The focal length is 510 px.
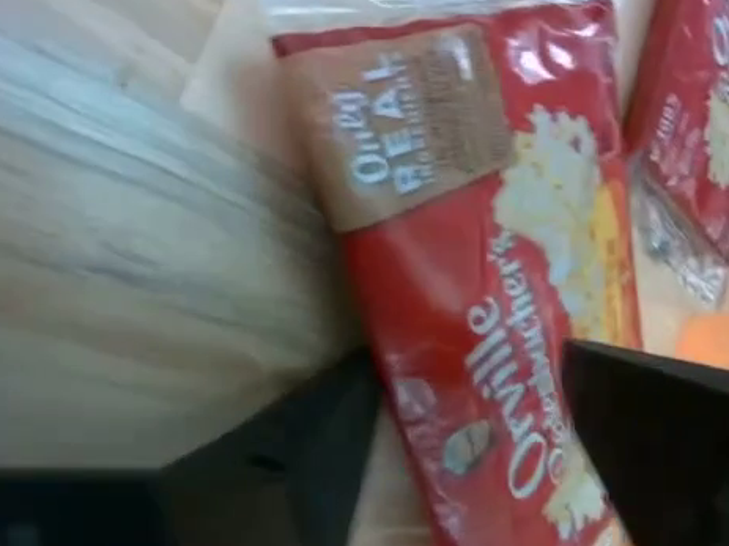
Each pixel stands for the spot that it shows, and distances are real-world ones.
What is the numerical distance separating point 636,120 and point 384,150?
91 millimetres

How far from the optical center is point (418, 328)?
0.292 feet

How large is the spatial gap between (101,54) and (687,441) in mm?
85

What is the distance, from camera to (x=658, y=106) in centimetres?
13.3

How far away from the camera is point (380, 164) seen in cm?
8.2

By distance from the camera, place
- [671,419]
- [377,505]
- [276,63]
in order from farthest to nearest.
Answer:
1. [377,505]
2. [276,63]
3. [671,419]

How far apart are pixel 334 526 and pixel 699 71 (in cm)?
15.6

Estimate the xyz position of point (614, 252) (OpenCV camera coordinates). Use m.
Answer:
(0.061, -0.005, 0.119)

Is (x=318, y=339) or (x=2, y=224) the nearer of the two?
(x=2, y=224)

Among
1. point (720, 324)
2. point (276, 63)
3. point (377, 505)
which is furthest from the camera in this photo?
point (720, 324)

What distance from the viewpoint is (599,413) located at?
76 millimetres

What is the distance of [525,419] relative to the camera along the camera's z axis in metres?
0.105

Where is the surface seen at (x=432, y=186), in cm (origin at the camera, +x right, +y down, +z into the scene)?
(1.2, -1.5, 8.7)

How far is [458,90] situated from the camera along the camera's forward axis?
88mm

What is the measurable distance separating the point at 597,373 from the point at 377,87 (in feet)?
0.187

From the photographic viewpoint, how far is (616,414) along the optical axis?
0.069 m

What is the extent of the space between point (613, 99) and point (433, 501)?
97mm

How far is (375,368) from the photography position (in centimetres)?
9.8

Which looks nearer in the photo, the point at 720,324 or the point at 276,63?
the point at 276,63

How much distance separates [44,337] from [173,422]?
0.021 metres

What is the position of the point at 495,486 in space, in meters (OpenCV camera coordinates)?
(0.027, 0.045, 0.104)

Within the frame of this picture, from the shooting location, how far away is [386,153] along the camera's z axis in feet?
0.270

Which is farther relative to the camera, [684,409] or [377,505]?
[377,505]
